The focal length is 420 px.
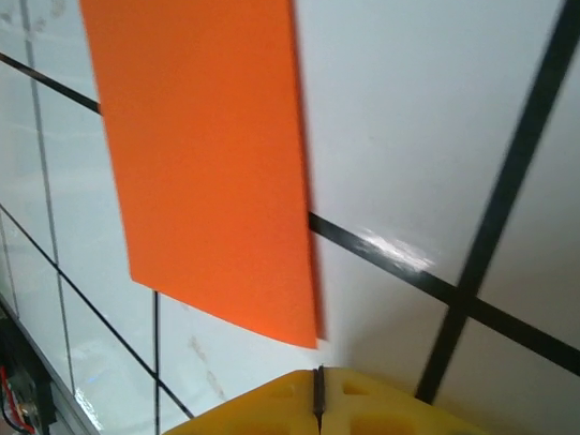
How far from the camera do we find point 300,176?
92mm

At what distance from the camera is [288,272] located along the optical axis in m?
0.102

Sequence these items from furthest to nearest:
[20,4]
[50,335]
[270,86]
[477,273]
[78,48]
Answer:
[50,335] > [20,4] > [78,48] > [270,86] > [477,273]

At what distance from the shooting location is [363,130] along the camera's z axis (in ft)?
0.259

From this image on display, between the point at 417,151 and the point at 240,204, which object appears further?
the point at 240,204

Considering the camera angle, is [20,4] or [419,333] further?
[20,4]

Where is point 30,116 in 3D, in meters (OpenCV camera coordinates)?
(-0.121, -0.047, 0.205)

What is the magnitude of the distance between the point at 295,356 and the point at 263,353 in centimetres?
1.3

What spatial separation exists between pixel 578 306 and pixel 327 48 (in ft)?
0.201

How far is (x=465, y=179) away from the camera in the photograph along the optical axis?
0.067 m

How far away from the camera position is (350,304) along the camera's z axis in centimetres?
9.1

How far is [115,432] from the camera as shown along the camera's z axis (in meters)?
0.231

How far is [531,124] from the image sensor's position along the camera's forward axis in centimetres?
5.9

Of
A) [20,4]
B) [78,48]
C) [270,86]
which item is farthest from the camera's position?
[20,4]

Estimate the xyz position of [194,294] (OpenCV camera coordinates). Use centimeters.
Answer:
(-3.0, 2.4, 13.5)

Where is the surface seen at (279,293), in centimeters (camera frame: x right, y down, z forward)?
(-0.3, 1.9, 10.6)

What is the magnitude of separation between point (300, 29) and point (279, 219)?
41mm

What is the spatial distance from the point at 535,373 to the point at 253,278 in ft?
0.224

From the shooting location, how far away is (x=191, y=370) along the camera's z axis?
0.491 ft

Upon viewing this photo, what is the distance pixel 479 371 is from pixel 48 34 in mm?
186

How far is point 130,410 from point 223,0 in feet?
0.623

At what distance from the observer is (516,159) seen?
61mm
